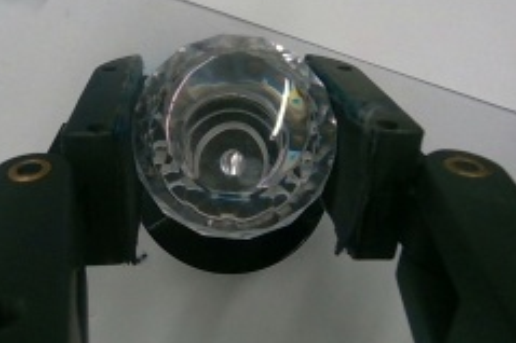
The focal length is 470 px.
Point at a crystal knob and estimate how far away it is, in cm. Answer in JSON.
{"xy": [234, 119], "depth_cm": 9.9}
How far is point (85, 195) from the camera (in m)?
0.084
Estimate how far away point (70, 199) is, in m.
0.071
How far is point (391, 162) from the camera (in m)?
0.082
